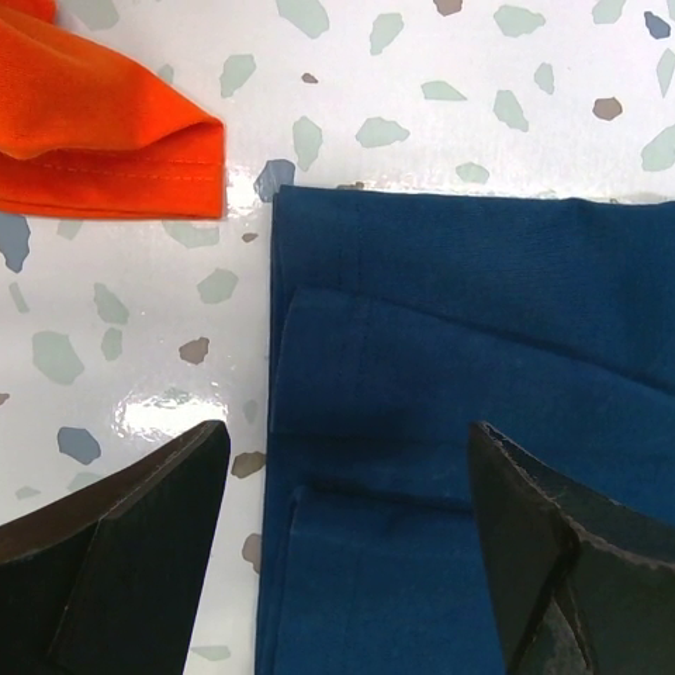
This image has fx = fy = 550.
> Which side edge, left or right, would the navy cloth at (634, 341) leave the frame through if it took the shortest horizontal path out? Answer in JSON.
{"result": "right"}
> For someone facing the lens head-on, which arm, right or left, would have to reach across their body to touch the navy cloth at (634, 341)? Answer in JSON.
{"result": "right"}
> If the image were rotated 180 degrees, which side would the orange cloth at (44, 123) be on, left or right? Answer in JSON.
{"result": "right"}
